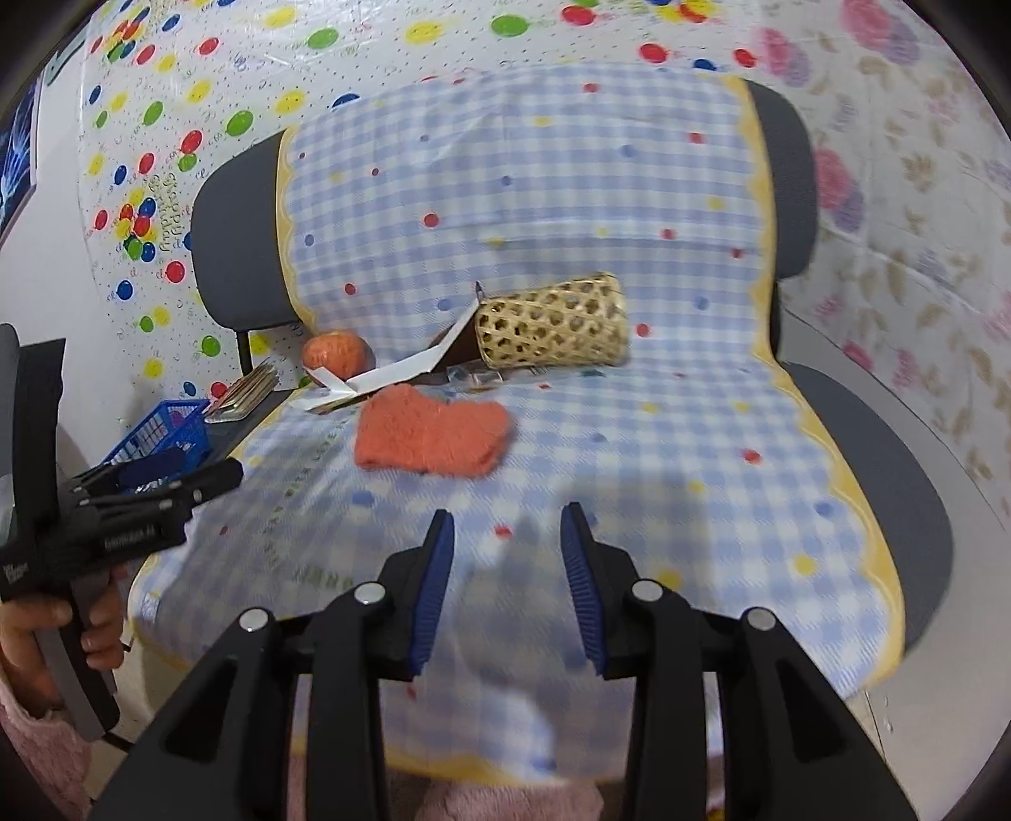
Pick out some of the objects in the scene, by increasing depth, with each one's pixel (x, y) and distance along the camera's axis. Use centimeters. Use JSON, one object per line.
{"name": "blue checkered tablecloth", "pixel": [687, 456], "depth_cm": 26.2}
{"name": "orange fluffy cloth", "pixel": [401, 427], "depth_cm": 27.4}
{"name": "woven bamboo basket", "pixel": [581, 321], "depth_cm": 33.5}
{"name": "white paper strip", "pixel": [412, 366], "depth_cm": 41.7}

